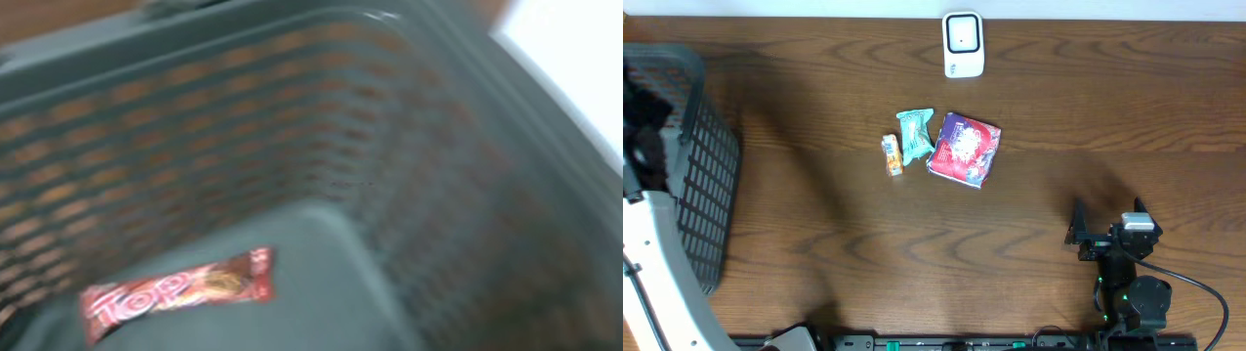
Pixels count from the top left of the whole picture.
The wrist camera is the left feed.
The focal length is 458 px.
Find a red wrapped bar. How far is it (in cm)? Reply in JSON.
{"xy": [176, 292], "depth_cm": 41.1}
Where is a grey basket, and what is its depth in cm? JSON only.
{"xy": [537, 219], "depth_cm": 25.1}
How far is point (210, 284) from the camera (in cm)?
41.9
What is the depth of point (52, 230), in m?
0.347
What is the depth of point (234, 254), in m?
0.459
